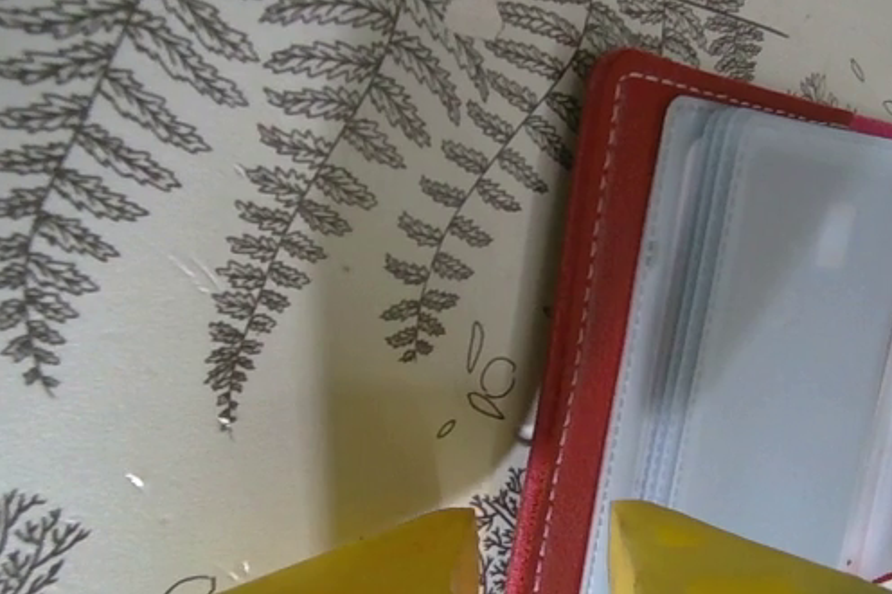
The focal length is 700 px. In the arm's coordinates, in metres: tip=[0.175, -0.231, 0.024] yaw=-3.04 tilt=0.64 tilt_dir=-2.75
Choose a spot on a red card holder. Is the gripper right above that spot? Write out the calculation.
Red card holder: pixel (635, 83)
Where the gripper would land: (523, 520)
Gap right in the picture ≈ 0.018 m
Gap up in the picture ≈ 0.058 m
Picture right, in the arm's axes = (cos(yaw), sin(yaw)) = (cos(-3.04), sin(-3.04)) = (-0.995, -0.101)
Picture up, in the arm's axes = (-sin(yaw), cos(yaw)) = (0.101, -0.995)
Move = gap right × picture right + gap up × picture up = 0.018 × (-0.995, -0.101) + 0.058 × (0.101, -0.995) = (-0.012, -0.060) m
Goal = tip + move = (0.175, -0.231) + (-0.012, -0.060) = (0.163, -0.291) m
Distance to move = √((-0.012)² + (-0.060)²) = 0.061 m
Lined up (within 0.02 m)? 0.061 ≥ 0.02, so no
